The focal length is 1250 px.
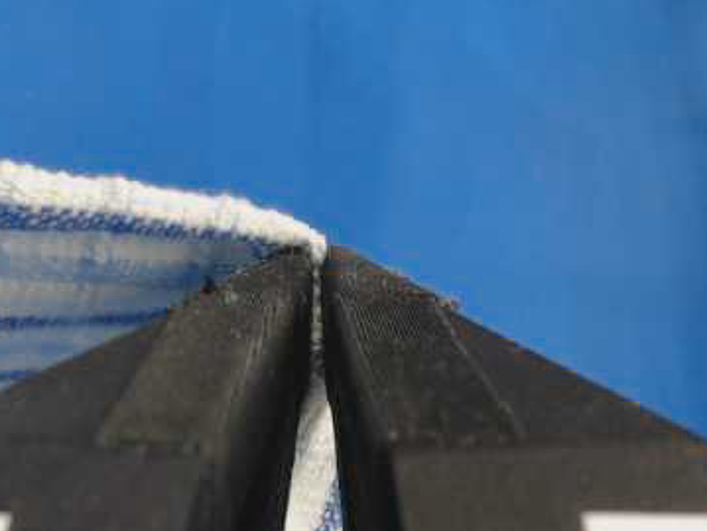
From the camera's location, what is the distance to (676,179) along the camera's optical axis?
0.410 metres

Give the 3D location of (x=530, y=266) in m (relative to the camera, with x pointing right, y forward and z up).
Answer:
(0.053, 0.376, 0.000)

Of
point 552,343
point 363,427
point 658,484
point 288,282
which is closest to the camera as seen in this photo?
point 658,484

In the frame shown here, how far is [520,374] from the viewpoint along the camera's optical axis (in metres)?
0.110

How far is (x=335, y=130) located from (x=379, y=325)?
0.252 m

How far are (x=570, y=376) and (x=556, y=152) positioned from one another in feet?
0.970

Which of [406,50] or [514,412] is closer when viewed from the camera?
[514,412]

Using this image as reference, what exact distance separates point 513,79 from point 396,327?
0.293m

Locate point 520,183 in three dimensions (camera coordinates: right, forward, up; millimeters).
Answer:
(52, 388, 25)

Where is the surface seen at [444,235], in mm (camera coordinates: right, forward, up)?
(27, 370, 9)

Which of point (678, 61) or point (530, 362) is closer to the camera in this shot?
point (530, 362)

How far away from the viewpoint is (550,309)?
1.216 ft

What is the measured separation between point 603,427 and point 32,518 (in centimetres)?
4.3

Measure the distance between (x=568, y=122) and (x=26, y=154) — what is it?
17.3 centimetres

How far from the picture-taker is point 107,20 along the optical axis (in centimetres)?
36.2

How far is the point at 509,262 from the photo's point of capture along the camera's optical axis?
37.3cm

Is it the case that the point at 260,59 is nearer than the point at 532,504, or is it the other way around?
the point at 532,504

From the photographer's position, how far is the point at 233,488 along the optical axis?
0.103 m

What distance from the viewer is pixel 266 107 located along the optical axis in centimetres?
36.8

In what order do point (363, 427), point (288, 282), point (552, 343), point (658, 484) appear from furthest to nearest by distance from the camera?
point (552, 343), point (288, 282), point (363, 427), point (658, 484)

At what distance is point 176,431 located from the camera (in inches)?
3.80

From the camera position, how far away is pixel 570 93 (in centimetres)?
41.2
